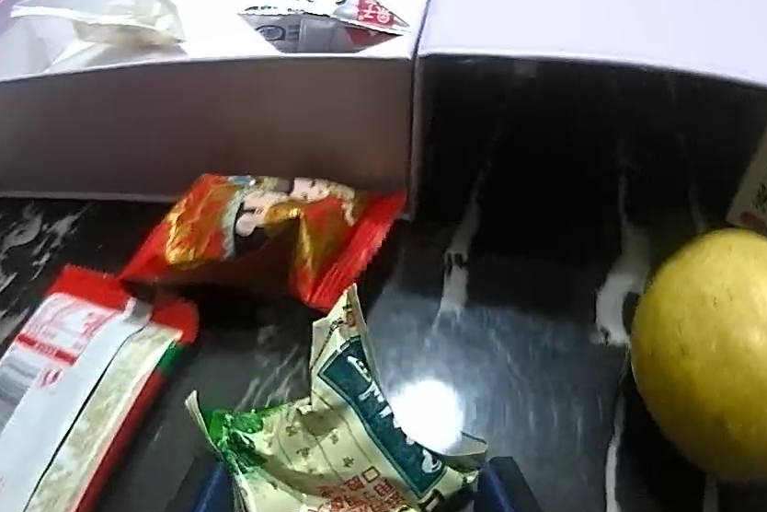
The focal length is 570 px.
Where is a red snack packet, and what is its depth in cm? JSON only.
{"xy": [298, 236], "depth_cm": 14.0}
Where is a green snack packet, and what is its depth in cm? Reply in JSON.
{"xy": [323, 469], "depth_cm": 11.3}
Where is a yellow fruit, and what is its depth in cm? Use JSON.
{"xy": [742, 340], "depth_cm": 9.5}
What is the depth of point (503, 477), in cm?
10.6
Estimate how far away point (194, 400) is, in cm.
14.0
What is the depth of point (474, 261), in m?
0.171
